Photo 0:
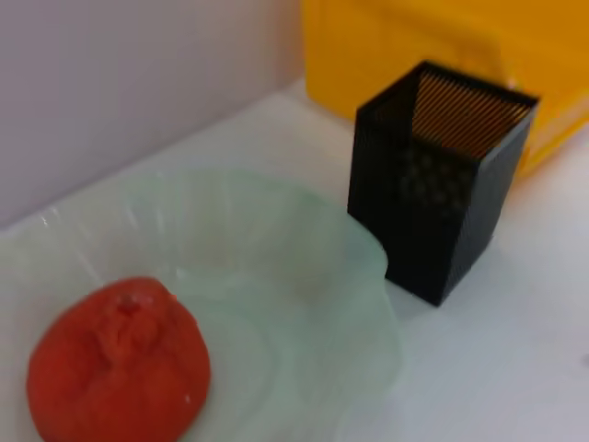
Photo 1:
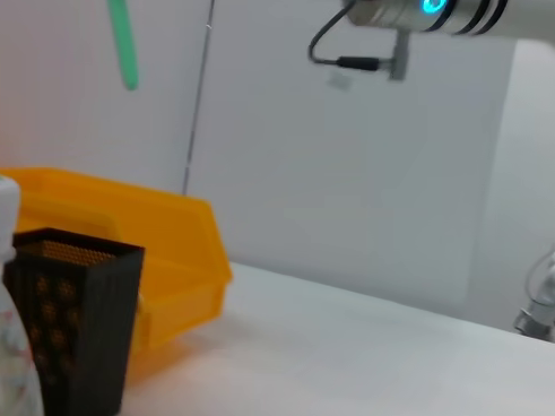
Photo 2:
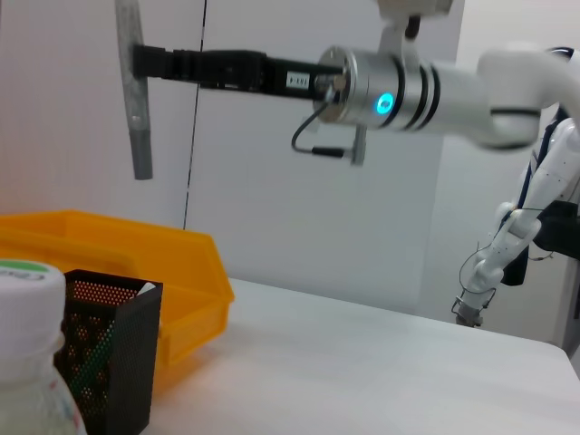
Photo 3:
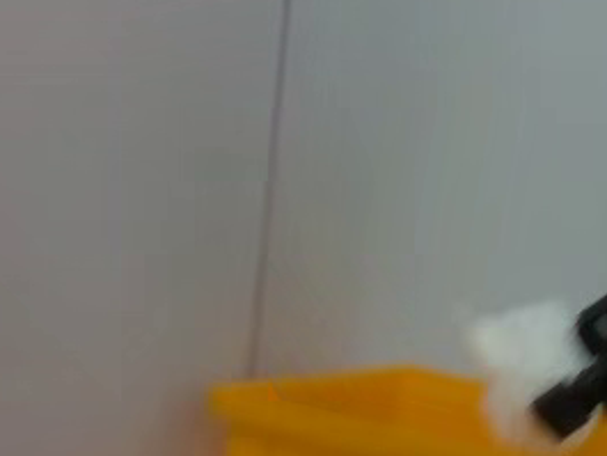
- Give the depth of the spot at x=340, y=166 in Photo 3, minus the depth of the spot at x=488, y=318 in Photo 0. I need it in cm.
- 35.9cm
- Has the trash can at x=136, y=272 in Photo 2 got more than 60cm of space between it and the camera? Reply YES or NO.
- NO
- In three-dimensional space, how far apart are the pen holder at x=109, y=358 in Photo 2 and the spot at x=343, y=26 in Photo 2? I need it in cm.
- 66.1cm
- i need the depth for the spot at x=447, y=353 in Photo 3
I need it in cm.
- 78.0cm
